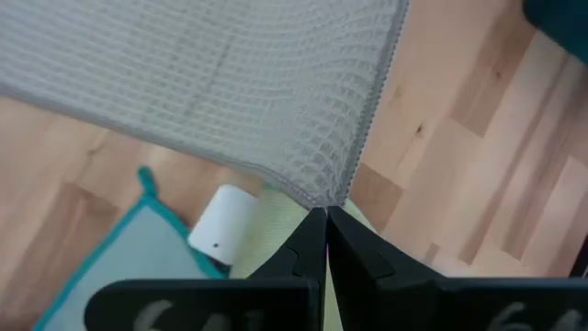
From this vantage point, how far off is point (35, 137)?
approx. 7.6 inches
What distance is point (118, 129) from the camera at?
approx. 7.9 inches
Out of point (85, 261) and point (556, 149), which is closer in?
point (85, 261)
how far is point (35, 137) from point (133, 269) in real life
approx. 4.2 inches
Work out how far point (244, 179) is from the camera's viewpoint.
approx. 8.6 inches
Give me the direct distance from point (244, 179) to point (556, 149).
approx. 11.2 inches
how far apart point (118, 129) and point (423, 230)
approx. 9.6 inches
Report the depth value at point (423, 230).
approx. 9.7 inches
